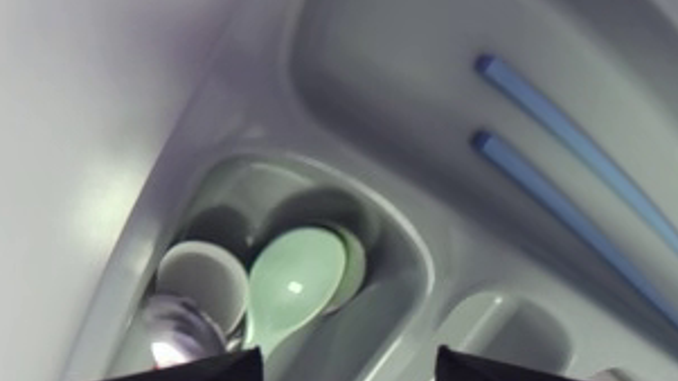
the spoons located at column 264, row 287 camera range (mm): 142
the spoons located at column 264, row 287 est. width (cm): 2.4
